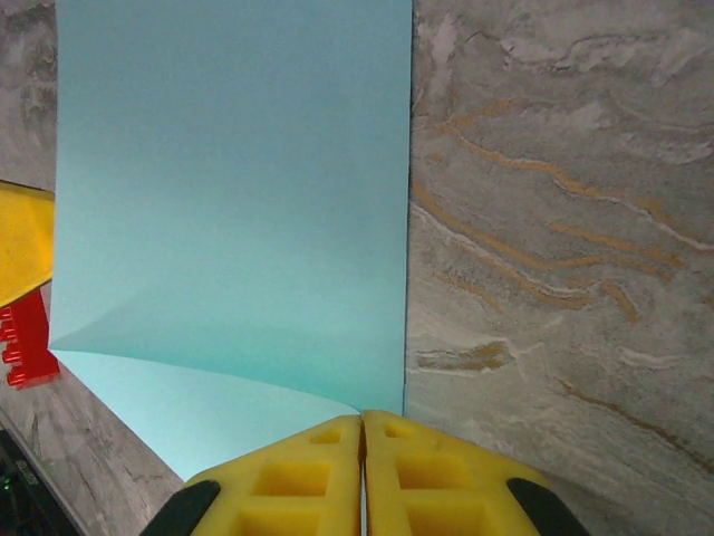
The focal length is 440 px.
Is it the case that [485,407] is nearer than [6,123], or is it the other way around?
[485,407]

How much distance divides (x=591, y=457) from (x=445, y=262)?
0.049 meters

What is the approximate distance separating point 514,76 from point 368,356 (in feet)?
0.245

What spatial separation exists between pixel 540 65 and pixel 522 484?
75 mm

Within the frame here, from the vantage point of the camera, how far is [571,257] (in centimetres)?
8.4

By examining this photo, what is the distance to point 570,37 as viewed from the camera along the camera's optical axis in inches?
3.16

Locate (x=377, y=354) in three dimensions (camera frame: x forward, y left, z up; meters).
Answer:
(0.115, -0.005, -0.023)

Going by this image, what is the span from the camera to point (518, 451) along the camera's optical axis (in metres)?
0.094

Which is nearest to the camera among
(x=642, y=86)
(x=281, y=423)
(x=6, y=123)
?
(x=642, y=86)

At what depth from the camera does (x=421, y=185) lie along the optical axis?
103 mm

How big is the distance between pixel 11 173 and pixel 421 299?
367mm

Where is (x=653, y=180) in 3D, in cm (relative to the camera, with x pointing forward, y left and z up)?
(7.4, -5.1, 1.5)

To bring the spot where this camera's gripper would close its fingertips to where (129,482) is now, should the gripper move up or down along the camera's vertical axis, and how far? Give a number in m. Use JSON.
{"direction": "down", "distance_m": 0.082}

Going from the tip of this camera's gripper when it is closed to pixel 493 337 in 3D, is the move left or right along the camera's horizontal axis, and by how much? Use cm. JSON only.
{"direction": "right", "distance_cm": 2.9}

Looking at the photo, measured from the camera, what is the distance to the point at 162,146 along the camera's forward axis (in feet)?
0.527

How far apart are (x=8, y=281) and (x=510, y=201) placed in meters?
0.178

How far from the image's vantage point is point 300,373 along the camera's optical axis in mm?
132

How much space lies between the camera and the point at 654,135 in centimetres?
7.3

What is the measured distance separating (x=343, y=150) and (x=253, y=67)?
4.4cm

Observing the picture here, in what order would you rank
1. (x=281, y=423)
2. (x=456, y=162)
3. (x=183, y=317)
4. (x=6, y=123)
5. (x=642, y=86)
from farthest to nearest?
1. (x=6, y=123)
2. (x=183, y=317)
3. (x=281, y=423)
4. (x=456, y=162)
5. (x=642, y=86)

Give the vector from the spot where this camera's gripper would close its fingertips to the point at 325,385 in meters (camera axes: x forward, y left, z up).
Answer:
(0.033, 0.011, 0.001)

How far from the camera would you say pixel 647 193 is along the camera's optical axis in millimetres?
75

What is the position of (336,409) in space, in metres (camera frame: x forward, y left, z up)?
(0.126, 0.006, -0.041)

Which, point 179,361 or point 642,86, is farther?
point 179,361

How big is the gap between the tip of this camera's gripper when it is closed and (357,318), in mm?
33

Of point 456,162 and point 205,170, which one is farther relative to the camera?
point 205,170

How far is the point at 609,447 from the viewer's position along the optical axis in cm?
8.2
